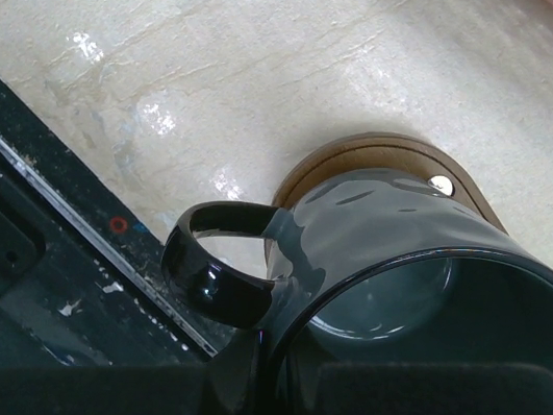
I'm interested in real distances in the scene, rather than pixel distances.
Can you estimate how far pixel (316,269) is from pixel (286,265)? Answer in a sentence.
The direct distance between pixel (286,265) and pixel (316,269) works out to 1.6 cm.
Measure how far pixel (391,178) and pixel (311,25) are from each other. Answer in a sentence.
Taking depth into account, pixel (391,178) and pixel (311,25) are 8.3 cm apart.
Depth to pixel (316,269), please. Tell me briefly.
Pixel (316,269) is at a depth of 11.2 cm.
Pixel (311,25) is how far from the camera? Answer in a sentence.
From the viewpoint of this photo, pixel (311,25) is 20.0 cm away.
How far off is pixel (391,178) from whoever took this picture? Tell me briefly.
Measured from the camera, pixel (391,178) is 16.4 cm away.
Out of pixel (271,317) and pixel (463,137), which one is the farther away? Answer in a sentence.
Given pixel (271,317) and pixel (463,137), the farther one from the lens is pixel (463,137).
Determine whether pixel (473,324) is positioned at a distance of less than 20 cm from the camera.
yes
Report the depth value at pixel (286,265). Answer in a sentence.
The estimated depth of pixel (286,265) from the camera is 12.6 cm.
